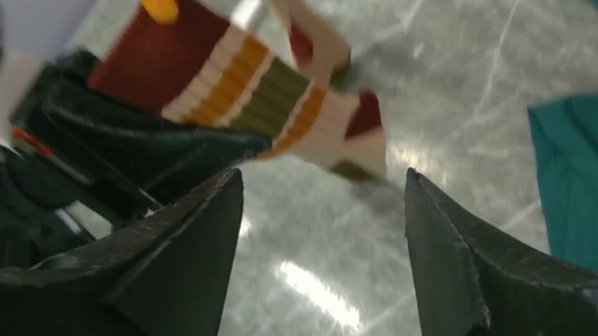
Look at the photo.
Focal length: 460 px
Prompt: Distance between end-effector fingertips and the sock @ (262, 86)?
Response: ~0.134 m

